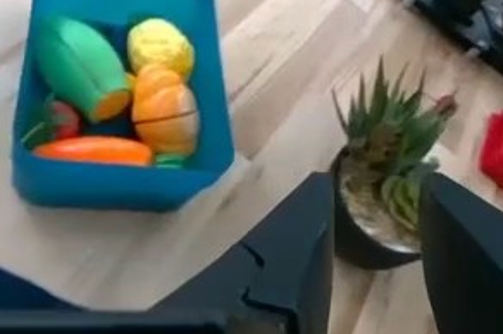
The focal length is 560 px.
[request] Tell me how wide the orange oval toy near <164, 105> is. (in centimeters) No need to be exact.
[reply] about 4 cm
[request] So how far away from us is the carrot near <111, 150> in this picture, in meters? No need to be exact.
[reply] about 0.34 m
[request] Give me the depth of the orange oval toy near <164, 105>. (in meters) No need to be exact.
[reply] about 0.37 m
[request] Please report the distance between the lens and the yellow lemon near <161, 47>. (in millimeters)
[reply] about 403 mm
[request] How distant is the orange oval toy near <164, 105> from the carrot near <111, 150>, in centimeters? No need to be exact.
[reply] about 5 cm
